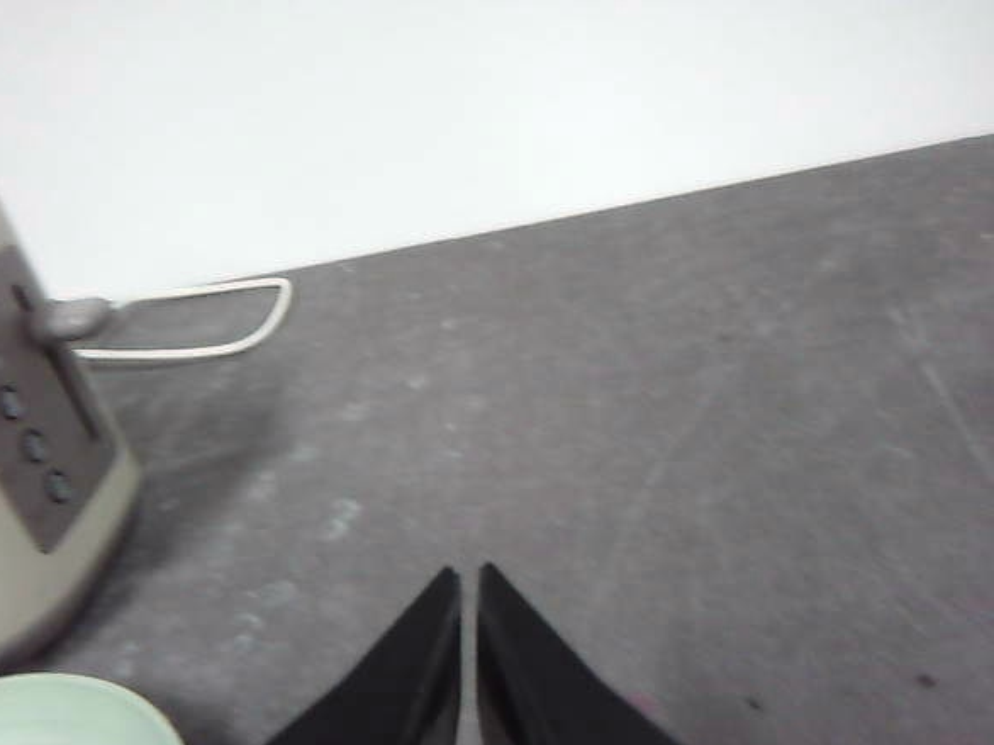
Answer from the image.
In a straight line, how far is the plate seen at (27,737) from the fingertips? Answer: ~24.5 centimeters
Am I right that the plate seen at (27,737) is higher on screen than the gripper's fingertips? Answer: no
